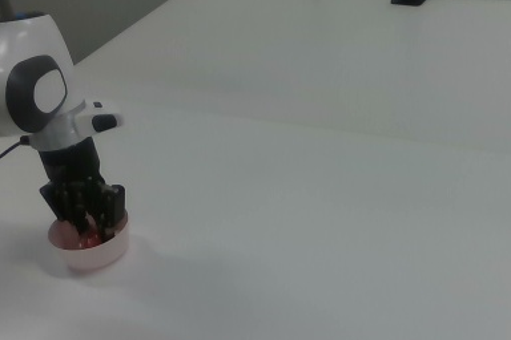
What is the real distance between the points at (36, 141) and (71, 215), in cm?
14.7
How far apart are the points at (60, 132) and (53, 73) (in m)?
0.10
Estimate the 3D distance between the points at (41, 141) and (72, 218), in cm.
15.3
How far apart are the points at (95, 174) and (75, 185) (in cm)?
3.8
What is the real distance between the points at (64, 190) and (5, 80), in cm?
23.9
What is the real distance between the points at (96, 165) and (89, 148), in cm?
2.8
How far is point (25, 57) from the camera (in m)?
0.99
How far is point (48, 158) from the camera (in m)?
1.10
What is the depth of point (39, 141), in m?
1.08
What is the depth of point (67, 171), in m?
1.11
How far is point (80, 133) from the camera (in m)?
1.09
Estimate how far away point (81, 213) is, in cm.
120.3
